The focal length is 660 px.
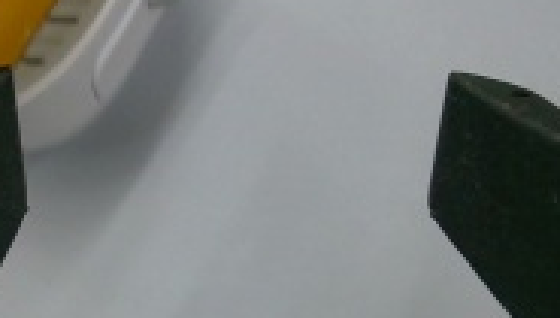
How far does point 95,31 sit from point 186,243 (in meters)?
0.076

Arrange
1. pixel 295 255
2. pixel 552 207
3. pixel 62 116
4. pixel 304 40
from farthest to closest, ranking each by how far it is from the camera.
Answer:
pixel 304 40
pixel 295 255
pixel 62 116
pixel 552 207

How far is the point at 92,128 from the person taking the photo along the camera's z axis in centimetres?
22.9

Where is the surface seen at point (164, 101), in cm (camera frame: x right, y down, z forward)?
(-4.2, -2.1, 23.6)

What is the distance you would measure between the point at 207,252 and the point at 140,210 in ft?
0.088

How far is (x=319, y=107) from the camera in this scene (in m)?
0.244

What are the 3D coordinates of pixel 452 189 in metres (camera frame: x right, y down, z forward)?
(0.028, 0.005, 0.113)

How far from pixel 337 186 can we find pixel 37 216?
0.339ft

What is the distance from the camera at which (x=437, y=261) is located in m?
0.229

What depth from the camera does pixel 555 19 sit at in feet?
0.899

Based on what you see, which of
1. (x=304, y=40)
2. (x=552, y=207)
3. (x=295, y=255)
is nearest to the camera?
(x=552, y=207)

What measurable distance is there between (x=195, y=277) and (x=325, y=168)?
0.060 metres

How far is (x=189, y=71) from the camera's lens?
9.53 inches

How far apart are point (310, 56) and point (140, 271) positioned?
0.102 metres

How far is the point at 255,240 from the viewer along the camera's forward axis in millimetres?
222

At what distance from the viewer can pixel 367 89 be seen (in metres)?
0.250

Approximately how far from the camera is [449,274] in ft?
0.749

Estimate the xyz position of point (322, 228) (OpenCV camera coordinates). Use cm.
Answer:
(1.3, 2.3, 22.7)

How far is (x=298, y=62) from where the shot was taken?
25.0 cm

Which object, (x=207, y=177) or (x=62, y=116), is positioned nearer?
(x=62, y=116)

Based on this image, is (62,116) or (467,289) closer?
(62,116)

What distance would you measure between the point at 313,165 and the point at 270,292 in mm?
47

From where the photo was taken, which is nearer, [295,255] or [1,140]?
[1,140]
